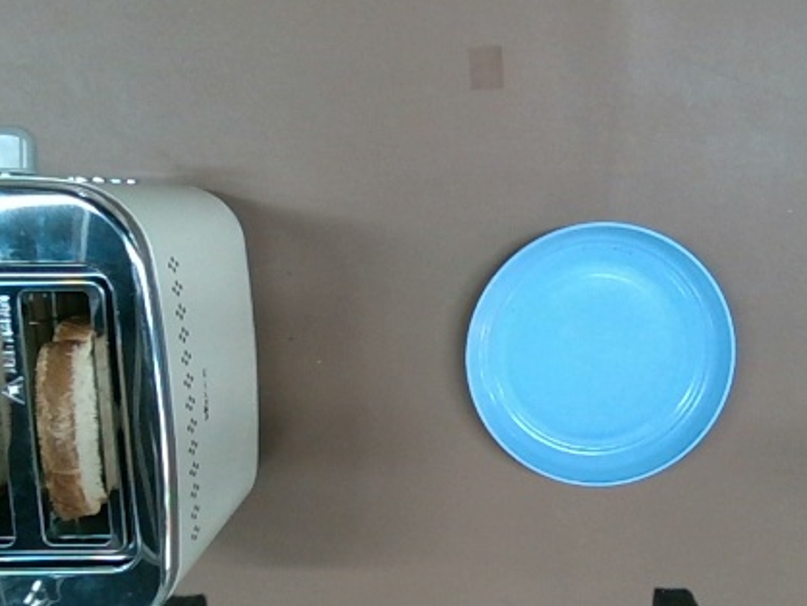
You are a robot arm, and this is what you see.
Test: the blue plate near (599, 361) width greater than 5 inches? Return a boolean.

True

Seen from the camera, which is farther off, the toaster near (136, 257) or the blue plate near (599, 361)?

The blue plate

